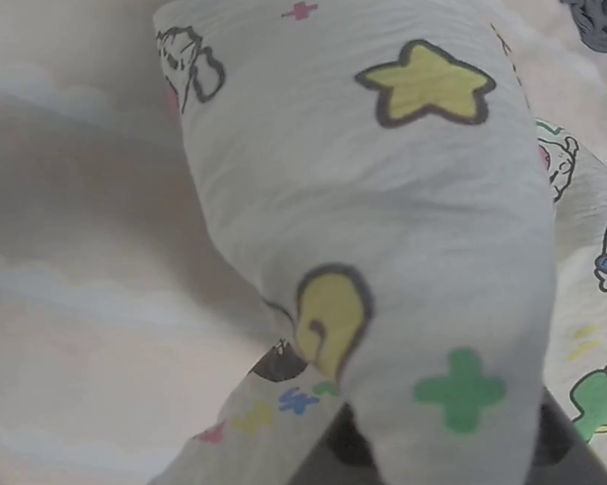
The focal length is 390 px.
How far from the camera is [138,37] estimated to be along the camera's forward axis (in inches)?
6.52

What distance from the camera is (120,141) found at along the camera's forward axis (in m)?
0.173

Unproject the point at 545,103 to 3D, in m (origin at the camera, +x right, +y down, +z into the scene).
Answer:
(0.193, -0.107, 0.257)

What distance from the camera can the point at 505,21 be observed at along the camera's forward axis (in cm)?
22.9

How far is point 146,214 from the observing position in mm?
182

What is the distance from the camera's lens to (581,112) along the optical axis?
0.273 meters

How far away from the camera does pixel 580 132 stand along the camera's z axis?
0.275 meters

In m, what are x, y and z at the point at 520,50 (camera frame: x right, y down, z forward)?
(0.162, -0.145, 0.239)

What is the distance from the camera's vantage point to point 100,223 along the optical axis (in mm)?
176

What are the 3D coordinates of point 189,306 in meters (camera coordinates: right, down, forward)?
(-0.053, 0.030, 0.193)

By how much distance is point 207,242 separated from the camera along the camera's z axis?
0.633 ft

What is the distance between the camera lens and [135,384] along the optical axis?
7.47 inches
